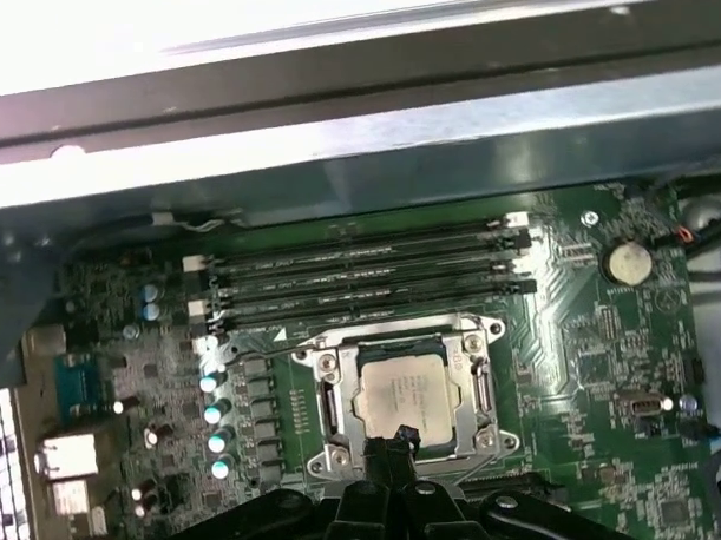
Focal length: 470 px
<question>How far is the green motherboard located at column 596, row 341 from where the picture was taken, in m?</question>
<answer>about 0.226m</answer>
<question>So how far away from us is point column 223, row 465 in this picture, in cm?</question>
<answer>about 21.9cm</answer>
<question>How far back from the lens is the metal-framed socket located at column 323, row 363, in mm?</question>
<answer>about 222mm</answer>
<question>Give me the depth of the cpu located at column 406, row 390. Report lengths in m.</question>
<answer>about 0.219m</answer>
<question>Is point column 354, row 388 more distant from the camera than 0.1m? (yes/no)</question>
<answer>yes</answer>
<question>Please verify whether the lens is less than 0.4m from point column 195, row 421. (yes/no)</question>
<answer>yes</answer>
